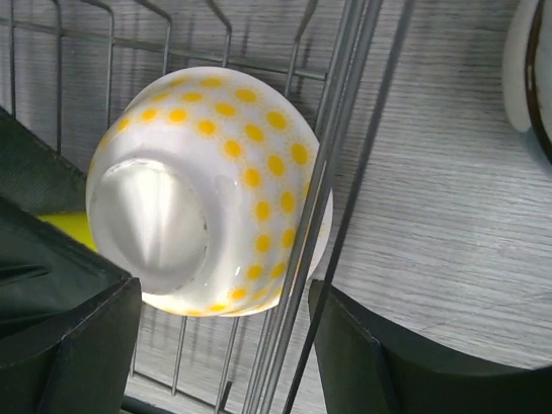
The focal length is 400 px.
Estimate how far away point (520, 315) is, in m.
0.185
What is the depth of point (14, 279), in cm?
12.8
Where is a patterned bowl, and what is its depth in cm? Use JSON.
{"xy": [200, 174], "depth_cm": 13.8}
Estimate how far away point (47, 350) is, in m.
0.079
